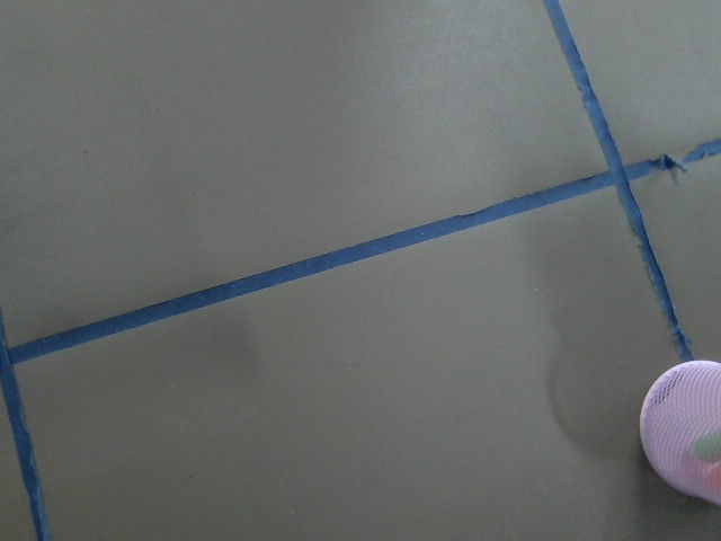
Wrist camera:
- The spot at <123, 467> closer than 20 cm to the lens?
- no
